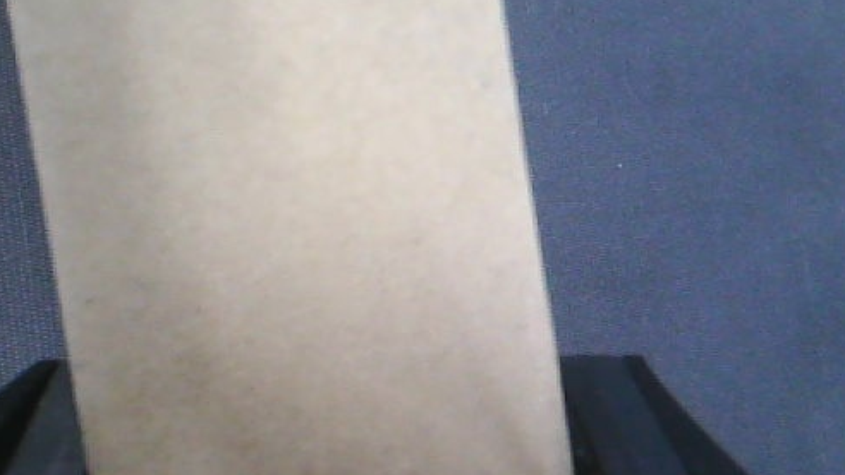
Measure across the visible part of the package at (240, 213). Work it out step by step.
Physical span ≈ 5.0 cm
Edges: (53, 242), (526, 170)
Apparent span = sqrt((526 - 53)^2 + (242 - 170)^2) = 478 px
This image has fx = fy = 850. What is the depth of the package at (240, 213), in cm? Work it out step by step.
Depth = focal length * physical span / apparent span = 850 * 5.0 / 478 = 8.9 cm
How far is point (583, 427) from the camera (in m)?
0.086
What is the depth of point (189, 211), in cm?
8.6
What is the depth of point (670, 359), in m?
0.359
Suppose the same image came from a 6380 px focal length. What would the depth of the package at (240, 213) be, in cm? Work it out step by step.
Depth = focal length * physical span / apparent span = 6380 * 5.0 / 478 = 66.7 cm
